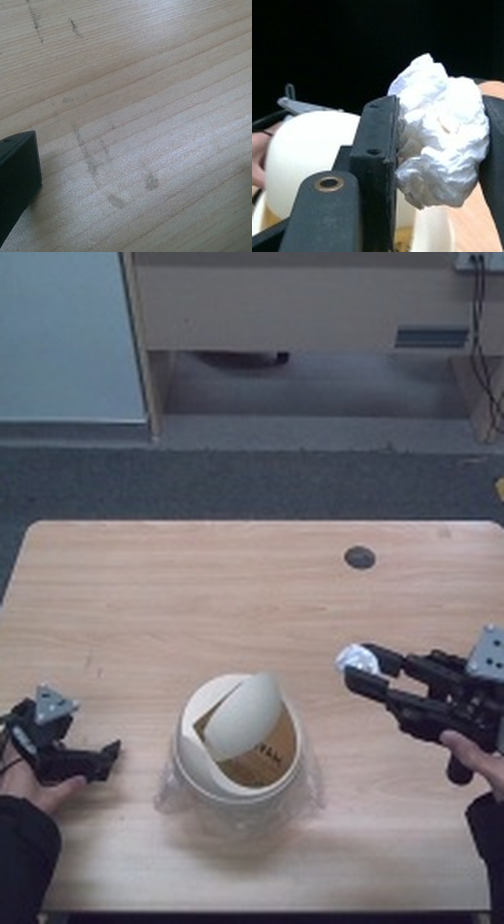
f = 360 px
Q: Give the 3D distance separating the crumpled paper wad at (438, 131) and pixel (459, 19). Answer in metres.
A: 1.57 meters
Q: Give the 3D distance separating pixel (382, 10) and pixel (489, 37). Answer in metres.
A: 0.59 meters
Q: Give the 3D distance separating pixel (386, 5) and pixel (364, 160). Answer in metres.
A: 1.39 meters
